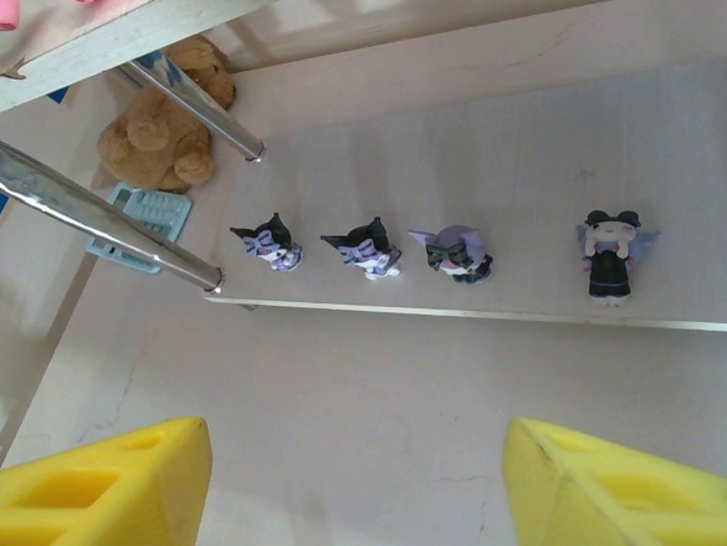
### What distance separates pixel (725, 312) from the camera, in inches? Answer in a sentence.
From the lens, pixel (725, 312) is about 11.4 inches away.

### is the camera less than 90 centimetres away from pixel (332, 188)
Yes

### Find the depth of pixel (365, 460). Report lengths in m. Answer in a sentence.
The distance from the camera to pixel (365, 460) is 0.427 metres.

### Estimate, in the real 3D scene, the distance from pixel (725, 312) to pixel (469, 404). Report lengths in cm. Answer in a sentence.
From pixel (725, 312) to pixel (469, 404) it is 19.0 centimetres.

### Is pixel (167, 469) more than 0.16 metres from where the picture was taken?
No

